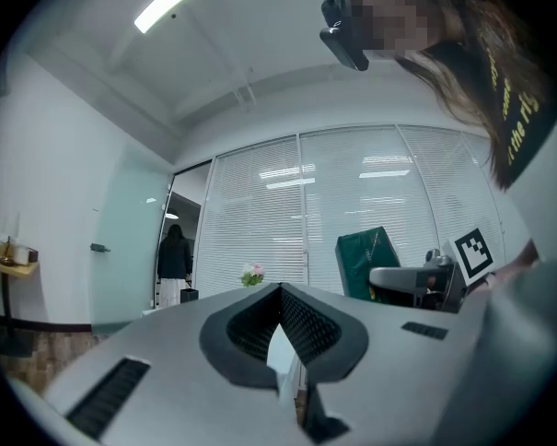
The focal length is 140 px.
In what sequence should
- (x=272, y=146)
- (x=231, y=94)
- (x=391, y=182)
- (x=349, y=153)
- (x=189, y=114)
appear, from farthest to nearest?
1. (x=189, y=114)
2. (x=231, y=94)
3. (x=272, y=146)
4. (x=349, y=153)
5. (x=391, y=182)

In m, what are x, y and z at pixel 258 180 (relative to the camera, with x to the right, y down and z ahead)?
(-0.210, -0.442, 1.385)

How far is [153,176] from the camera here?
5.239 ft

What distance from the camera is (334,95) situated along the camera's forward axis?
4.442ft

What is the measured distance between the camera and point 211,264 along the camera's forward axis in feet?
4.22

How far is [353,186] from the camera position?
106.6 cm

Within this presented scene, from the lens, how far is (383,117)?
108.1 centimetres

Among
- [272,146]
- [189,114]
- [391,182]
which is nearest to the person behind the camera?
[391,182]

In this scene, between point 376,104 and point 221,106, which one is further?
point 221,106

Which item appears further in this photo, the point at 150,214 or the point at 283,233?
the point at 150,214

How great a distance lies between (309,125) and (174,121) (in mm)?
2484

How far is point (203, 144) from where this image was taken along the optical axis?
1.85m

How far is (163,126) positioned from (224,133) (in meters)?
1.28

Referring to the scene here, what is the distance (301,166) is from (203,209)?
1177mm

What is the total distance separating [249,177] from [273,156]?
355 mm

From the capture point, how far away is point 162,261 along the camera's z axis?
5.746ft

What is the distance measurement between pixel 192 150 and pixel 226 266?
194.5 centimetres

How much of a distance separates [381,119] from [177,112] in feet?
10.18

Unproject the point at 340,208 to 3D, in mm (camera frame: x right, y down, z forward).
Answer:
(497, -113, 1060)

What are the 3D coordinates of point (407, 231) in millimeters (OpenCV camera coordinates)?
(993, 75, 845)

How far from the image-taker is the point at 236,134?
1.65 metres

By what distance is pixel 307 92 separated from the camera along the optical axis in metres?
1.50

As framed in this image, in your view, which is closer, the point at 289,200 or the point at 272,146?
the point at 289,200
